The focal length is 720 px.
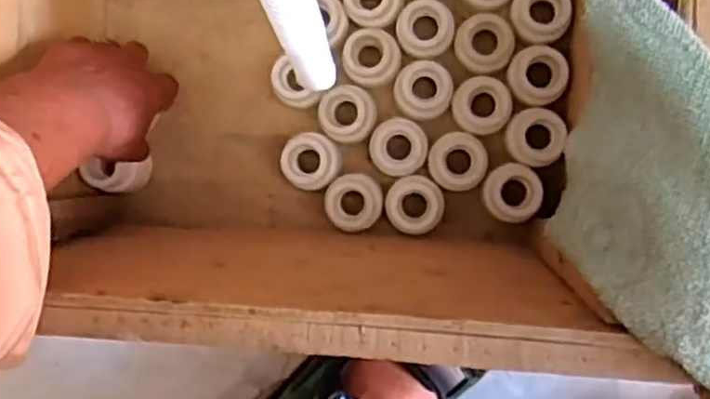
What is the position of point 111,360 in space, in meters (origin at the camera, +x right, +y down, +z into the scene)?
(-0.203, 0.133, 0.613)

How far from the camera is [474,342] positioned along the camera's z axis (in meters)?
0.31

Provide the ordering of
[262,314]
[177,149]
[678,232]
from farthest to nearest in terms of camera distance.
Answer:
[177,149] > [262,314] > [678,232]

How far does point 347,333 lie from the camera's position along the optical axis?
0.32m

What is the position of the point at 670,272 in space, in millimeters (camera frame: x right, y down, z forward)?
(121, 28, 281)

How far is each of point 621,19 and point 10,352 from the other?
28.9cm

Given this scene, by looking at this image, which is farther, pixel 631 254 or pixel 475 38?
pixel 475 38

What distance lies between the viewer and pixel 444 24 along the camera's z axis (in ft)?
1.72

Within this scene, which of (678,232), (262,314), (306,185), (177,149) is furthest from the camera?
(177,149)

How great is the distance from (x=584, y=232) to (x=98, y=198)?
393 millimetres

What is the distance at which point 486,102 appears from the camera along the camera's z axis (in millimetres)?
543

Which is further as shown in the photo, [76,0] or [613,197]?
[76,0]

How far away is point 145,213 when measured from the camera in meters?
0.59

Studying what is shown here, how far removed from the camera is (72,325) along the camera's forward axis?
328 millimetres

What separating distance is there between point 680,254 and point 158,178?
422 millimetres

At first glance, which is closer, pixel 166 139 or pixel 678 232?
pixel 678 232

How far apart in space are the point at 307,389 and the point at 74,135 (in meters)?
0.26

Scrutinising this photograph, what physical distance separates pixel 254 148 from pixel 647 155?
354 millimetres

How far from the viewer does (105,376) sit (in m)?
0.62

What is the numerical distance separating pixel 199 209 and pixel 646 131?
0.39 m

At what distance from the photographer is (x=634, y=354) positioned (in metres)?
0.30

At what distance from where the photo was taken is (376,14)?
528 mm

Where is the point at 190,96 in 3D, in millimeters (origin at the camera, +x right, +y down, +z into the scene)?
(-134, -84, 584)
